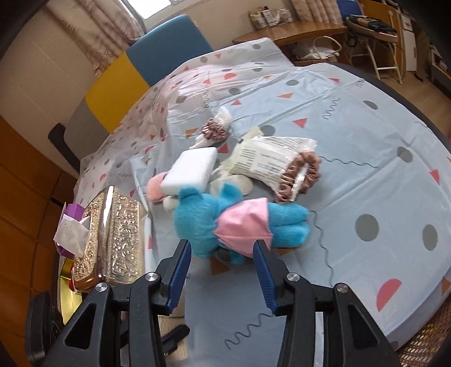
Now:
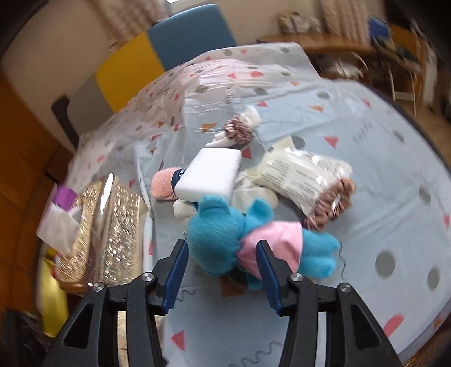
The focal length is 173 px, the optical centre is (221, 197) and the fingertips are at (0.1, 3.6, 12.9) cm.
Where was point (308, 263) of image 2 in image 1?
[279, 233]
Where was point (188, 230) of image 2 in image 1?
[173, 218]
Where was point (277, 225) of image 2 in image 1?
[246, 203]
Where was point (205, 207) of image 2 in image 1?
[182, 196]
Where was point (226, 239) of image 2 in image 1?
[202, 219]
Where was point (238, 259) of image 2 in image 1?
[216, 236]
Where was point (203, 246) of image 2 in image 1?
[185, 227]
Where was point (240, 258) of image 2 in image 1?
[218, 235]
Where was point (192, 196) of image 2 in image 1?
[173, 190]
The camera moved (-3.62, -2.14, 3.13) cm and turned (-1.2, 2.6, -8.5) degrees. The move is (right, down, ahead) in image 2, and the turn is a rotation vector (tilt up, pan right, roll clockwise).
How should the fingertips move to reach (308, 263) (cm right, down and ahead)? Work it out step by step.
Same point in image 1: (279, 233)
Lens distortion: too large to triangulate
Estimated depth ≈ 14.1 cm
Right of the camera ≈ 8.2 cm
Down from the camera ≈ 6.3 cm
Offset = (right, down, depth) - fingertips = (8.2, 6.3, 14.1) - (0.1, 3.6, 12.9) = (8.1, 2.7, 1.2) cm
If I closed now, would that point be between the fingertips? no
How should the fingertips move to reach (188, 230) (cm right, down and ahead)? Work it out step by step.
Same point in image 1: (173, 218)
Lens distortion: small
Corrected for the turn = (173, 218) rotated by (1.2, -2.6, 8.5) degrees = (162, 207)
Disparity in x = 162 - 188 = -26 px
Pixels from centre = 162 - 221 = -59 px
Depth = (focal length · move right - pixels from centre · move ahead) / disparity = (173 · (-3.62) - (-59) · 3.13) / (-26) = (-626.26 - (-184.67)) / (-26) = -441.59 / (-26) = 17.0 cm
Right of the camera ≈ -3.3 cm
Down from the camera ≈ 3.4 cm
Offset = (right, down, depth) - fingertips = (-3.3, 3.4, 17.0) - (0.1, 3.6, 12.9) = (-3.4, -0.2, 4.1) cm
If I closed now, would that point be between the fingertips? no
